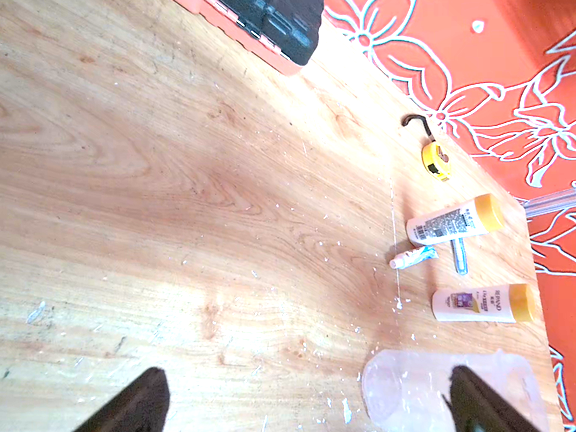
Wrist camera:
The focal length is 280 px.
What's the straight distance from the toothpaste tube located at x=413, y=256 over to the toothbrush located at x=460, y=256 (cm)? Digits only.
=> 15.2
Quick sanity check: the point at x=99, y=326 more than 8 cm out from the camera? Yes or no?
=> yes
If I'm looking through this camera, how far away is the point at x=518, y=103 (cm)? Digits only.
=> 52.2
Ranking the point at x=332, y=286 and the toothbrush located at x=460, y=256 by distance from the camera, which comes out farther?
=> toothbrush located at x=460, y=256
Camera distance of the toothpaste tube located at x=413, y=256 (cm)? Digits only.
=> 37.1
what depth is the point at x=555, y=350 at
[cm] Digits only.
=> 64.4
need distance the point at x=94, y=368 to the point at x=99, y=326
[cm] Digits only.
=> 2.4
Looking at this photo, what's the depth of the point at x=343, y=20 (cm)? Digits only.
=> 45.5
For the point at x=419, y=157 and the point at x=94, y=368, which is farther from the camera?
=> point at x=419, y=157
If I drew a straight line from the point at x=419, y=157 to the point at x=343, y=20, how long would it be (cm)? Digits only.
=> 24.6
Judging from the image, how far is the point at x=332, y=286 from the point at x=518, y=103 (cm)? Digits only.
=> 53.2
